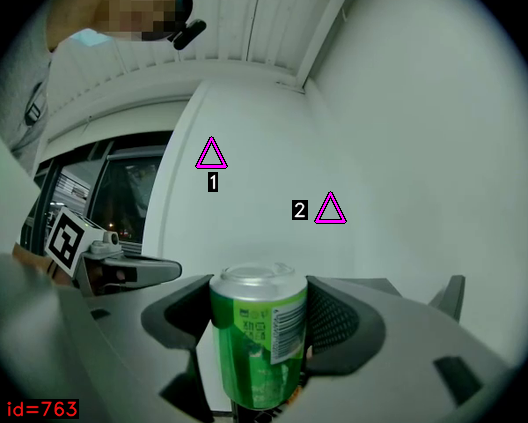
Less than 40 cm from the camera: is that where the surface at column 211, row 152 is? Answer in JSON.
{"value": false}

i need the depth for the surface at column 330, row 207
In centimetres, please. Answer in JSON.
{"value_cm": 74.2}

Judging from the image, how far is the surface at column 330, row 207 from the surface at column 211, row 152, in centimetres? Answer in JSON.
{"value_cm": 76.6}

